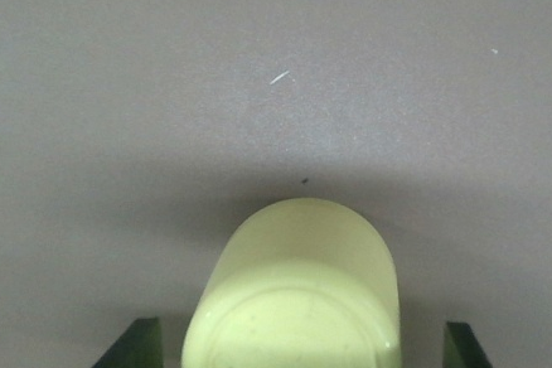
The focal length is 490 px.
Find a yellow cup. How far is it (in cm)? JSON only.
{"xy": [293, 347], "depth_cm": 12.0}
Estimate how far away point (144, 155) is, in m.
0.20
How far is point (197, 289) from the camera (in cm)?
20.1
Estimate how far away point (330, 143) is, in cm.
20.3
